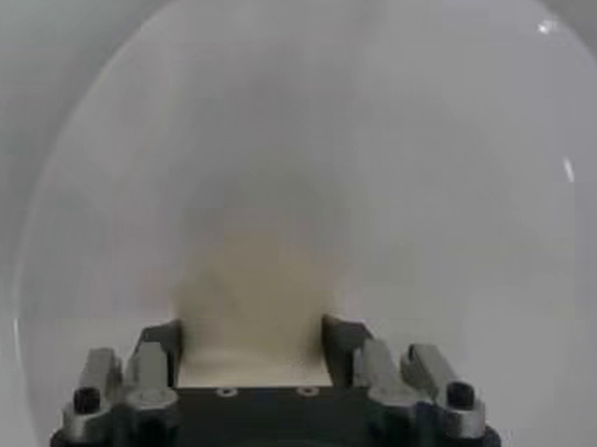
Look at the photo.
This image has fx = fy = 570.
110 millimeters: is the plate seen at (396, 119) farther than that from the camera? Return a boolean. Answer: True
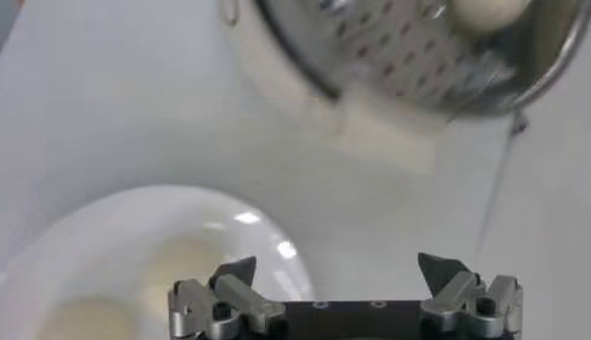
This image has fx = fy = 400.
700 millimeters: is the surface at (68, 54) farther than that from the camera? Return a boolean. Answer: False
